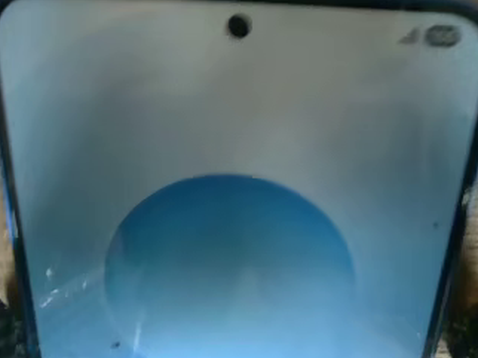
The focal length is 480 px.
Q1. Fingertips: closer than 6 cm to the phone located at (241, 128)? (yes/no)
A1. yes

